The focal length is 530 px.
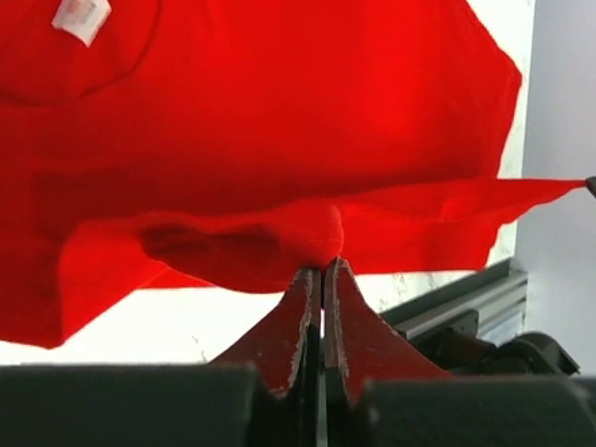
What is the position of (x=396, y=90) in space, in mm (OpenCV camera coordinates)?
(97, -131, 509)

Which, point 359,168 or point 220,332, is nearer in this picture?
point 220,332

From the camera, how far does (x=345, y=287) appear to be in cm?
11.7

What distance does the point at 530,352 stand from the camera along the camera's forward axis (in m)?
0.54

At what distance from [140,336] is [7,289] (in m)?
0.09

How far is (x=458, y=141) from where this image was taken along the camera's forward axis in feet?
2.03

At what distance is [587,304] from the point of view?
0.81m

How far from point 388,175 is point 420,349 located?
0.22 meters

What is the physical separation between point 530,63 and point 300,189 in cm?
58.5

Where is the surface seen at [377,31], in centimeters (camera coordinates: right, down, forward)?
(7.3, -17.6, 47.3)

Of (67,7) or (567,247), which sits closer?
(67,7)

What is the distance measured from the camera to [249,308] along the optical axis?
0.41 meters

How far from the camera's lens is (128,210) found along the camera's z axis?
1.050 ft

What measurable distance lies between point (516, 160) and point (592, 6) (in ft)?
0.85

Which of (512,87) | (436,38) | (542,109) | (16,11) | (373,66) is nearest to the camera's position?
(16,11)

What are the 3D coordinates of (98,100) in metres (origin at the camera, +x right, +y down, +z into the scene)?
(-0.110, -0.068, 0.293)

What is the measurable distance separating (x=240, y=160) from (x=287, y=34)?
104mm

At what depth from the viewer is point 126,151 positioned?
31.0 cm

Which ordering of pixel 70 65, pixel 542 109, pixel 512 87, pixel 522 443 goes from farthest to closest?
pixel 542 109
pixel 512 87
pixel 70 65
pixel 522 443

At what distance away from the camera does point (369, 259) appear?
524 millimetres

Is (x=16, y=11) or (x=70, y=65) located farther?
(x=70, y=65)

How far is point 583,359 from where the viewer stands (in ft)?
2.71

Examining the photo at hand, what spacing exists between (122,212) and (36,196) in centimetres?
4.9
